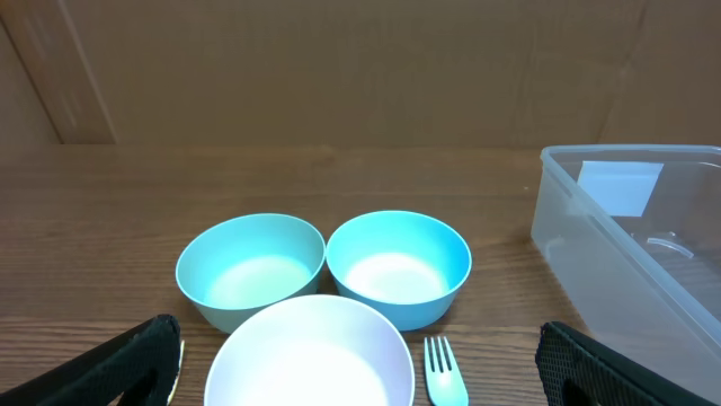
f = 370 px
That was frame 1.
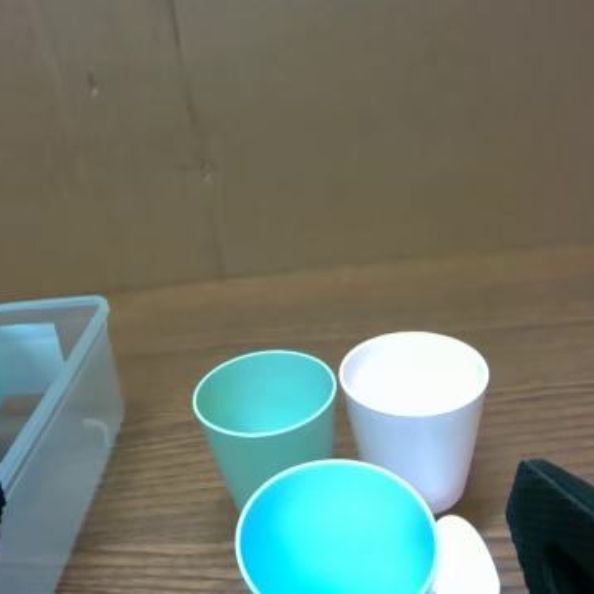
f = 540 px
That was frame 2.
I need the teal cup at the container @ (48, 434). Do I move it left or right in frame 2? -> Left.
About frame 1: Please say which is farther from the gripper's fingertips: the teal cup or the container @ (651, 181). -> The container.
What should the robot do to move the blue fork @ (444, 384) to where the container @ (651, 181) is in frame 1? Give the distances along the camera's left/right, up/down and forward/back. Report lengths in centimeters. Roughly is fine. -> Right by 24 centimeters, up by 15 centimeters, forward by 12 centimeters.
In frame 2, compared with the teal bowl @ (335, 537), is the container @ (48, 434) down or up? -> Up.
